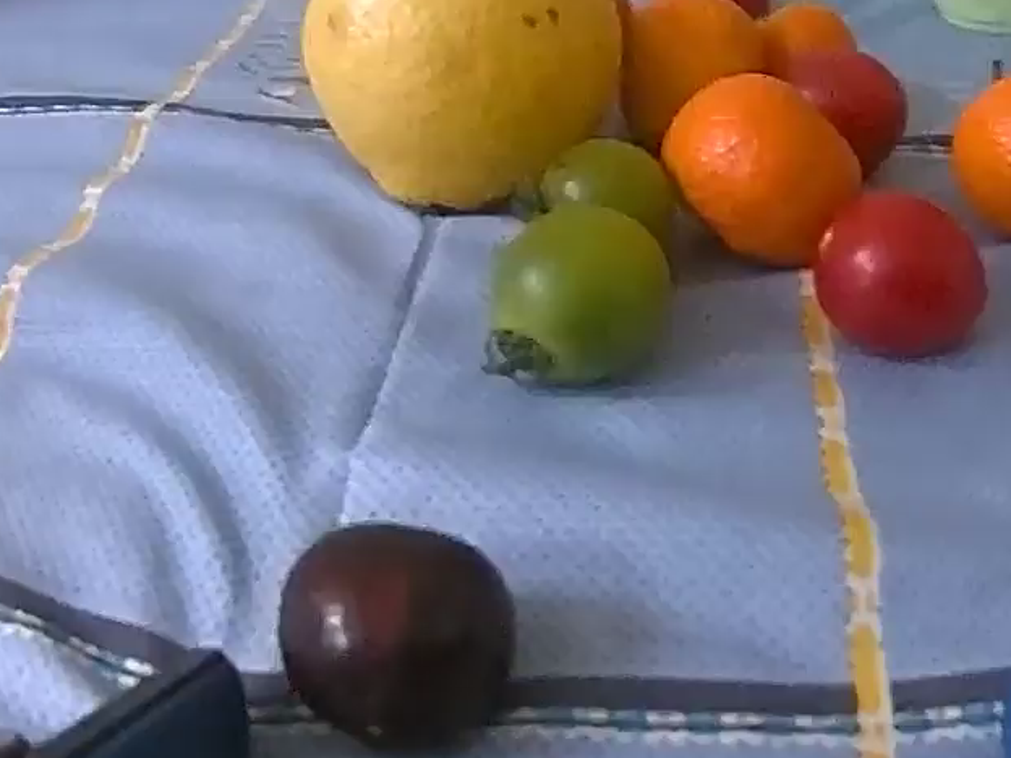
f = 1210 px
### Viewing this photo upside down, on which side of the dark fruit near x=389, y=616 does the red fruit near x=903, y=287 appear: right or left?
left

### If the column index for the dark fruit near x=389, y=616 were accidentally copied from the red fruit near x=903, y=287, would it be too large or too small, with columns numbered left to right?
too large

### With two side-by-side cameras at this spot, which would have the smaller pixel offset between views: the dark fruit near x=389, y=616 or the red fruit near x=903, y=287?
the red fruit

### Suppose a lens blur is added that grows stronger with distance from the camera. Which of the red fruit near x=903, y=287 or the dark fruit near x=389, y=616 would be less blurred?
the dark fruit

